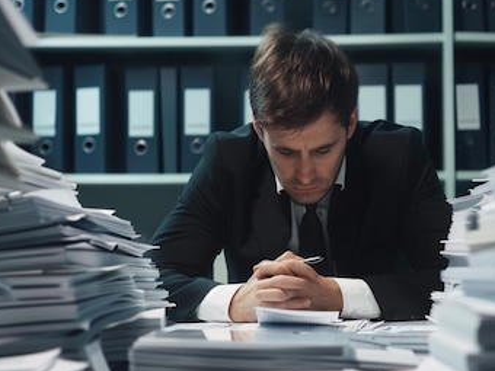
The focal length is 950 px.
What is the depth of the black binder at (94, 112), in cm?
295.9
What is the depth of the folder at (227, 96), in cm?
330.9
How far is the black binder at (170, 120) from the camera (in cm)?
295.9
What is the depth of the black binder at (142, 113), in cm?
295.3
